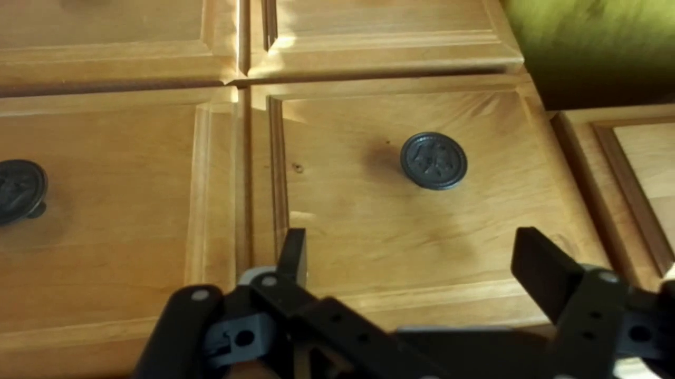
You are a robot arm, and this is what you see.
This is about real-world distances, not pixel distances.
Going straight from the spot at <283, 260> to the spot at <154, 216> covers 84 mm.
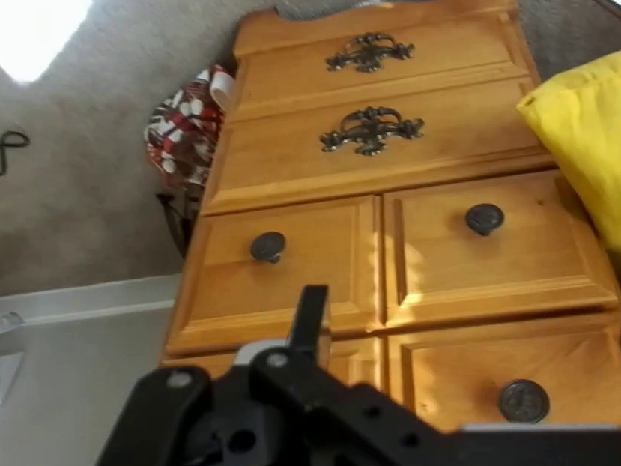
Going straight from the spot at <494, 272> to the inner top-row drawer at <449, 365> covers 87 mm.
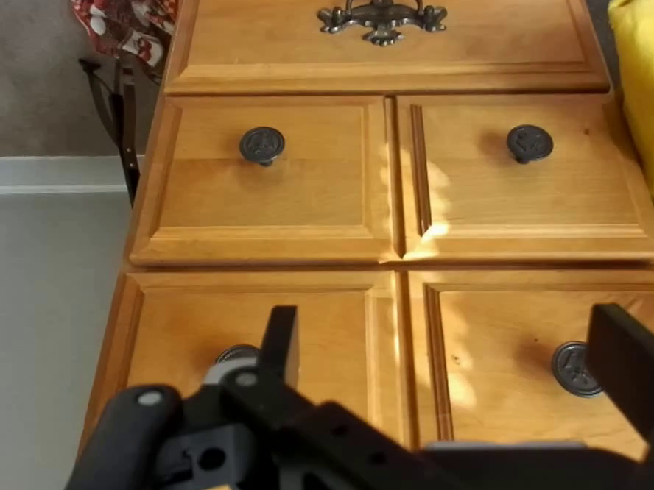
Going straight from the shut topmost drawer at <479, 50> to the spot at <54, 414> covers 841 mm.
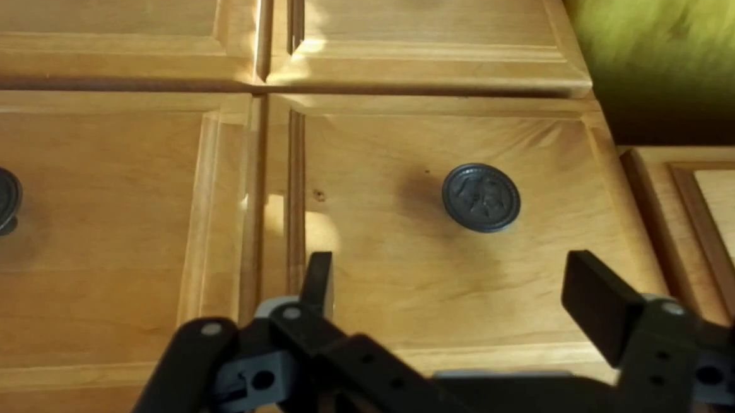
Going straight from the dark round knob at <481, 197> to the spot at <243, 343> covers 107 mm.
